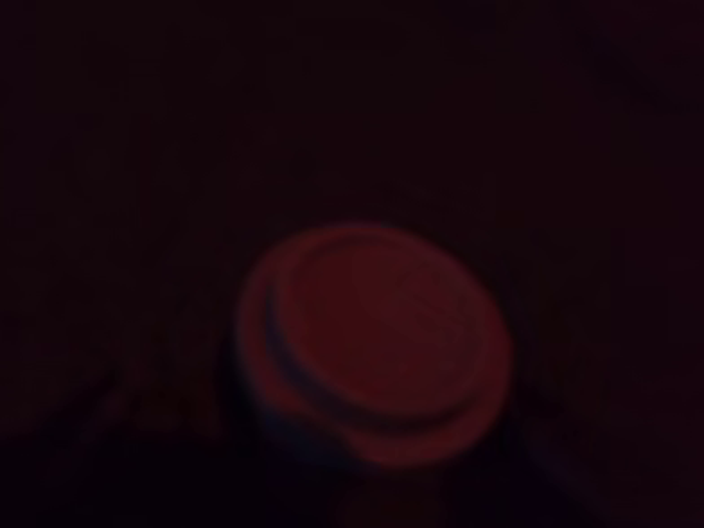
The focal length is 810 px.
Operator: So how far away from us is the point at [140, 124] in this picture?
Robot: 16.1 centimetres from the camera.
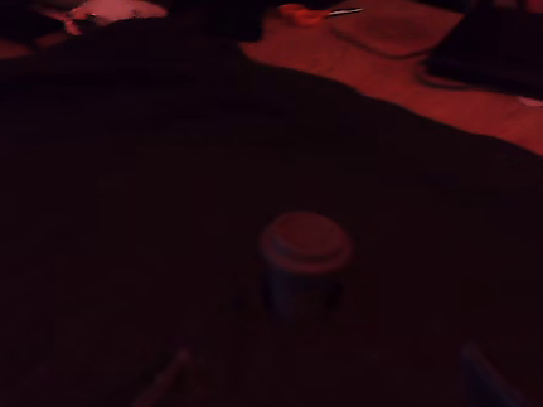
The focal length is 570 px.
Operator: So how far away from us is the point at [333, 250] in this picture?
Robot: 22.1 centimetres from the camera.
